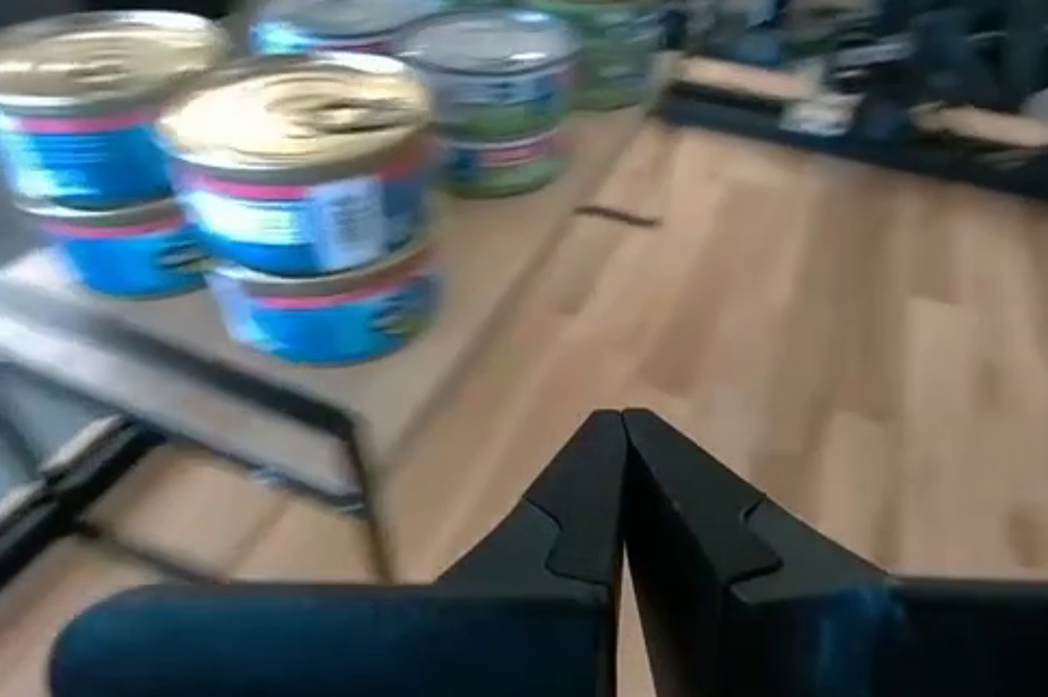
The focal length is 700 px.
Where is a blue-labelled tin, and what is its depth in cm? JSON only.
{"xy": [330, 319], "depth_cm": 23.5}
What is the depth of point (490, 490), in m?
0.394
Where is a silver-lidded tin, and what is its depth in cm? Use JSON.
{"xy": [334, 14], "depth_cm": 35.0}
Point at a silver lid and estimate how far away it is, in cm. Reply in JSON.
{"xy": [479, 42], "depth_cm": 32.1}
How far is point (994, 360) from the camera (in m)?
0.486
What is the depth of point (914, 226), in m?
0.613
